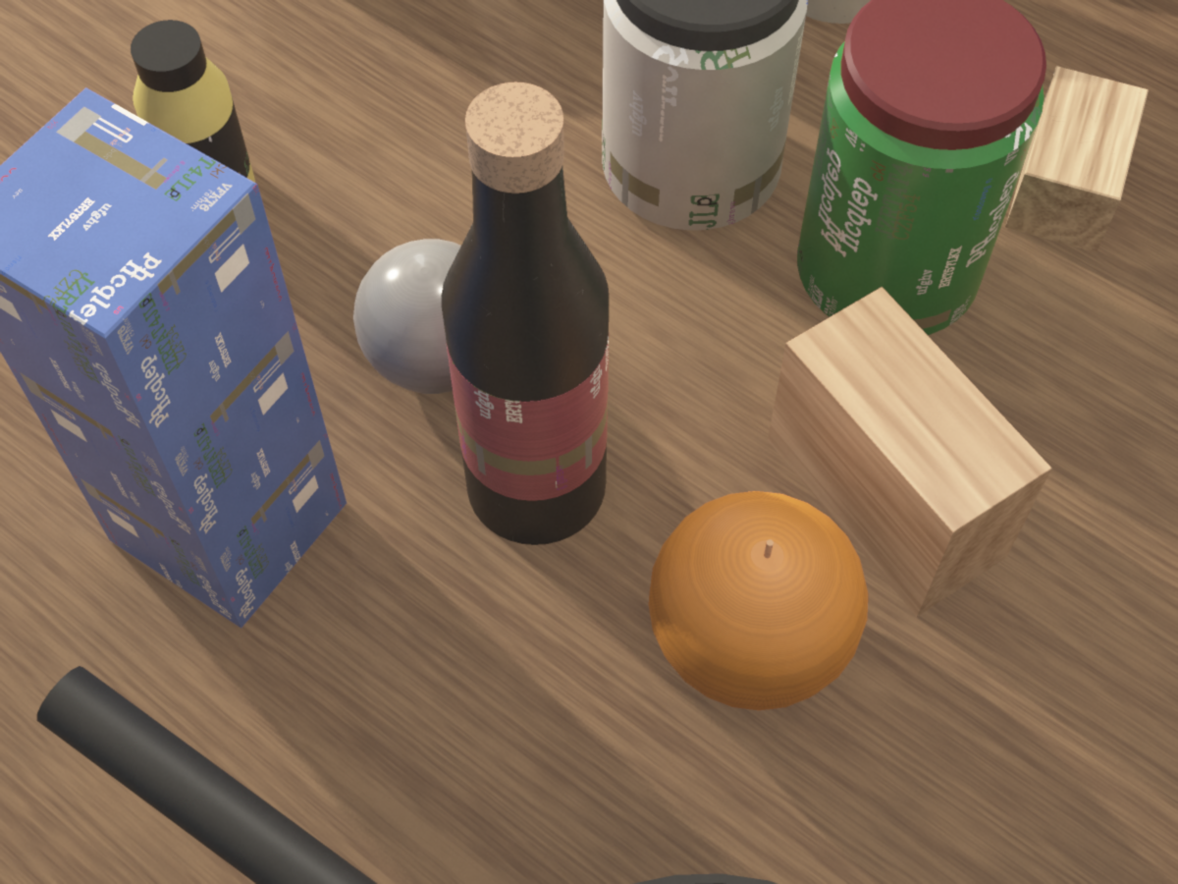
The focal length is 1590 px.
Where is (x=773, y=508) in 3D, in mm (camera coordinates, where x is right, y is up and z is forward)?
(69, -25, 598)

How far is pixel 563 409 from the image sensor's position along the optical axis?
1.913 feet

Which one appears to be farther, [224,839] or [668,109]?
[668,109]

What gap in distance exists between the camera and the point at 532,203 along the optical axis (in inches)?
19.73

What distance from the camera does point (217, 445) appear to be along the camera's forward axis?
1.834ft

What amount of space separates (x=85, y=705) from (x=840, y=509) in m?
0.32

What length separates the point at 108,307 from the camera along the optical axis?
0.47 metres

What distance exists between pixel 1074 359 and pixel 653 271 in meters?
0.20

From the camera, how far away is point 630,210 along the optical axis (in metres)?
0.76

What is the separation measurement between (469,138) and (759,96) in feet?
0.75

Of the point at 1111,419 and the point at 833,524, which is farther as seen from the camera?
the point at 1111,419

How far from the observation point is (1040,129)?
2.409 ft

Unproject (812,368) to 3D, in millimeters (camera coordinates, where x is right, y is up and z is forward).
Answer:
(88, 29, 625)

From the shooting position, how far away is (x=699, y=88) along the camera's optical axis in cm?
66.6

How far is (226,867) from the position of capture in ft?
1.98

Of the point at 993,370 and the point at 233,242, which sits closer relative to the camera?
the point at 233,242

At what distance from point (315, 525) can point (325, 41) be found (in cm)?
28.5
